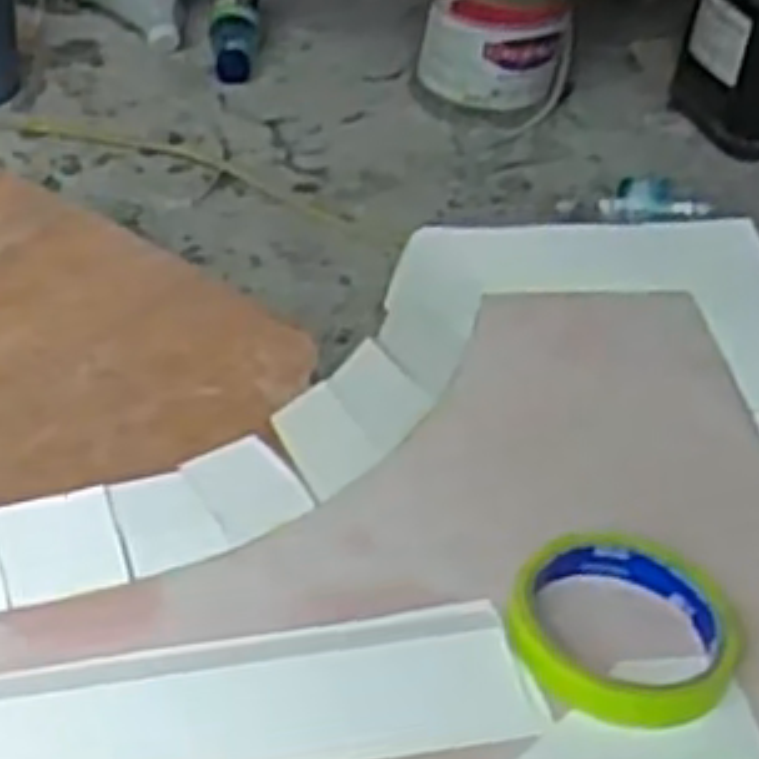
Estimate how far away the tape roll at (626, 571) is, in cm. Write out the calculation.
Edges: (505, 630), (741, 630)
Real span: about 9.7 cm
Span in pixels = 741 - 505 = 236 px
Focal length: about 1490 px
Depth = focal length * real span / span in pixels = 1490 * 9.7 / 236 = 61.2 cm
